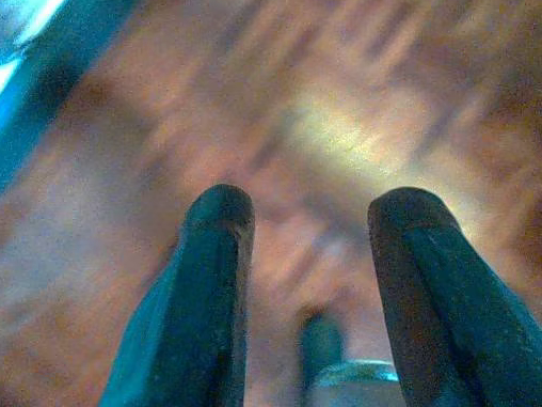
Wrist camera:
What's the camera depth reading for the surface at (x=385, y=154)? Measure in mm.
Approx. 648 mm.
Please report how much more distance separates the camera from the surface at (x=285, y=316) than from the surface at (x=450, y=294). Measure in mm.
Approx. 586 mm.
Report the point-to-point distance between the surface at (x=319, y=322) and the surface at (x=273, y=105). Measure in mm.
Approx. 330 mm.
Calculate the distance from the surface at (x=385, y=154) to the surface at (x=323, y=35). Measure in mm.
Approx. 207 mm.
Give me the depth of the surface at (x=319, y=322). Measure in mm.
Approx. 637 mm.
What's the camera's distance to the surface at (x=350, y=282)? Measure in mm.
Approx. 645 mm.
what is distance of the surface at (x=273, y=105) to the camera
Measure in mm.
Approx. 662 mm.
Under 460 mm from the camera, the surface at (x=323, y=35)?
No.
